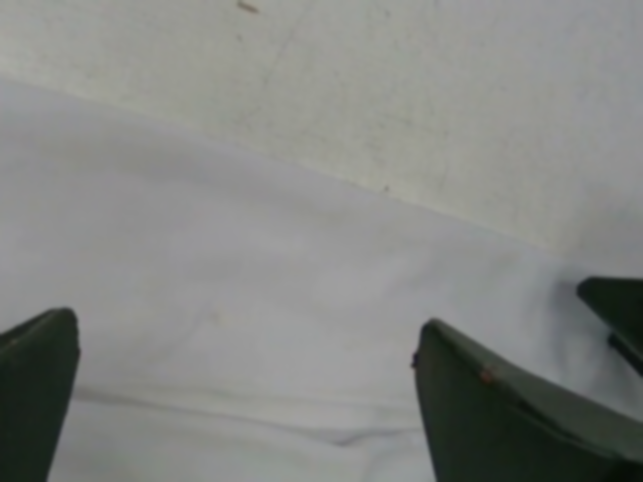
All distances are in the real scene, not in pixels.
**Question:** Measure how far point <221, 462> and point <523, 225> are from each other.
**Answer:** 25.3 cm

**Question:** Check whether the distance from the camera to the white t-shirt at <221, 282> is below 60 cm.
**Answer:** yes

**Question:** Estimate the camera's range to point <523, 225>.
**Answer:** 43.2 cm

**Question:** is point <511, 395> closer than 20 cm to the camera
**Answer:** yes

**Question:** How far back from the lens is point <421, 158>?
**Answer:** 38.3 cm

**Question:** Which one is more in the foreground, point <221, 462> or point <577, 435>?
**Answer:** point <577, 435>

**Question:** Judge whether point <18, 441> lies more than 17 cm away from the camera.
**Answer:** no

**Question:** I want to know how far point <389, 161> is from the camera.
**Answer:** 37.1 cm

